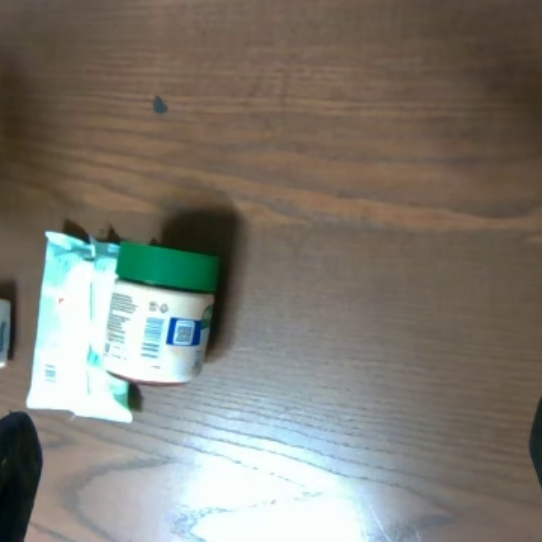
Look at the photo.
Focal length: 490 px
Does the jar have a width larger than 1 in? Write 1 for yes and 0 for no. 1
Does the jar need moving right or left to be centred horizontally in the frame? Right
